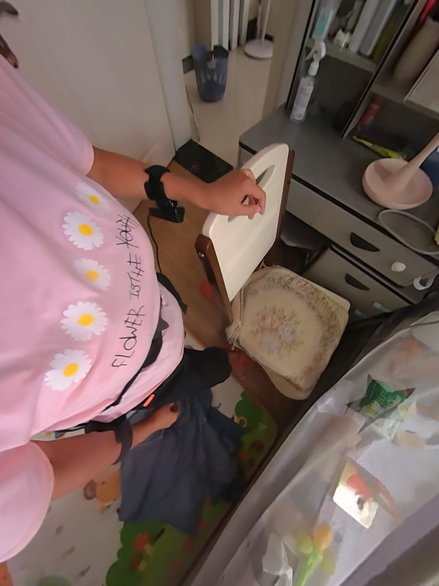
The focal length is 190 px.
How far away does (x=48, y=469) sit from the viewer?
0.211 metres

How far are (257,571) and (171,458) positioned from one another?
57.9 centimetres

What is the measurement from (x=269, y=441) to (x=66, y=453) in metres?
1.031

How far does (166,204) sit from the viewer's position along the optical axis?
378 mm

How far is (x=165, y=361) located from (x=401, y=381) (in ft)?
2.700

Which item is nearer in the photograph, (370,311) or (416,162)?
(416,162)

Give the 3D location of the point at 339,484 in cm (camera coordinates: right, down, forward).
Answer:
(36.3, 58.0, 57.5)

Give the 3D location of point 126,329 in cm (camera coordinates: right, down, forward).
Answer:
(-10.1, 3.9, 20.5)

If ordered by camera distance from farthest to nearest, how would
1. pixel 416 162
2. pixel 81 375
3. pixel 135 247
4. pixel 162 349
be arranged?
pixel 416 162 → pixel 162 349 → pixel 135 247 → pixel 81 375

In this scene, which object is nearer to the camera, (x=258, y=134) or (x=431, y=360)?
(x=431, y=360)

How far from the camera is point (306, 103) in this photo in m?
0.667

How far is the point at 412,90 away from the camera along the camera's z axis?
1.675 feet

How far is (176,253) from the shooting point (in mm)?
1425

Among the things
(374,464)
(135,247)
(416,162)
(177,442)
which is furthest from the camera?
(177,442)

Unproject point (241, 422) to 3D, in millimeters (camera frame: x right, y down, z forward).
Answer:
(122, 714, 1048)

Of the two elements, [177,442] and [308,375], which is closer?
[308,375]

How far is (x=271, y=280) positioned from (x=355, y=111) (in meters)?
0.677

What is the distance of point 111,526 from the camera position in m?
0.907

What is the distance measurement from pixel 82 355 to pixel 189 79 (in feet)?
9.145

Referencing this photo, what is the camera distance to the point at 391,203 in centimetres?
57.0

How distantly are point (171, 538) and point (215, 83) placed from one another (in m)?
3.526

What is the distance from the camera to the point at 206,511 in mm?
889

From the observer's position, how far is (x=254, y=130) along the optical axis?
88.5cm
